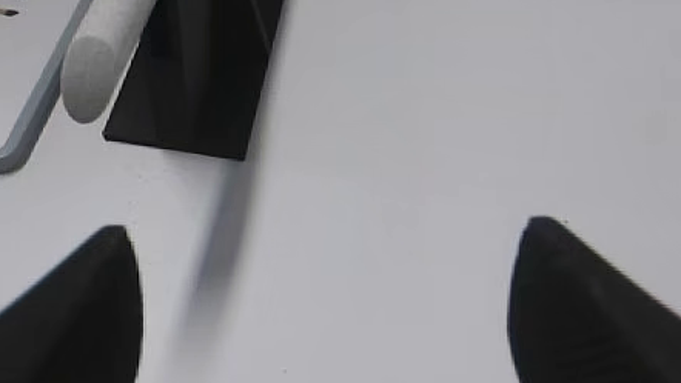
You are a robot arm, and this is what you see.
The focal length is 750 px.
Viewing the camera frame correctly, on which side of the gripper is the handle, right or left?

left

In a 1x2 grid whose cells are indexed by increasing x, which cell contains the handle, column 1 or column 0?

column 0

